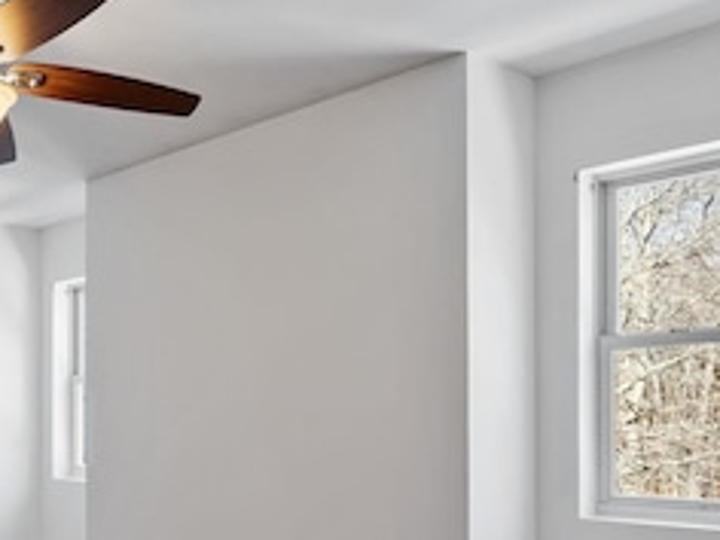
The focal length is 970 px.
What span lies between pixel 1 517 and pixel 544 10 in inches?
161

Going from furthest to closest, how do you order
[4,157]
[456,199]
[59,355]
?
[59,355]
[456,199]
[4,157]

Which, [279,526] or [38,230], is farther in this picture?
[38,230]

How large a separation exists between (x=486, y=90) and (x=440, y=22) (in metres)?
0.43

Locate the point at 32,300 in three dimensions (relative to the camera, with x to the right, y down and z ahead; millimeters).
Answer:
(-2030, 167, 5819)

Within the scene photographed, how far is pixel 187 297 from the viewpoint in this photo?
4322 mm

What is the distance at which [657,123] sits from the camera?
3683 mm

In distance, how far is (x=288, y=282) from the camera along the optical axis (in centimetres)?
398

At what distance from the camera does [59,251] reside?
227 inches

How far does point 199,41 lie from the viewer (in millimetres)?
3243

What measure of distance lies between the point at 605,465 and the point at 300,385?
1144mm

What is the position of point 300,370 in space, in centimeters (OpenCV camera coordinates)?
(-24, 40, 390)

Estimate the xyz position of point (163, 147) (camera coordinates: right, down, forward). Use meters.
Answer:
(-0.89, -0.55, 4.38)

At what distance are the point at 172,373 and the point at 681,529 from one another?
2.13 meters

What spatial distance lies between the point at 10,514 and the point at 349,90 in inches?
133

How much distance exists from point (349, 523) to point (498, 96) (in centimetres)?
163

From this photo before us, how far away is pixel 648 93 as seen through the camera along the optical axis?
3.72m

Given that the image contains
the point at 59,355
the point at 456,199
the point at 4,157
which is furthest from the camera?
the point at 59,355

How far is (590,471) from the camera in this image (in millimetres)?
3743

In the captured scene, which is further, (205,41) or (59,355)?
(59,355)

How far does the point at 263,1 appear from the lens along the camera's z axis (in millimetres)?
3006

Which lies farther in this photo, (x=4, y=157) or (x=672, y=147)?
(x=672, y=147)

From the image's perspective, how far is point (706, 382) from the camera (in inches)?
142
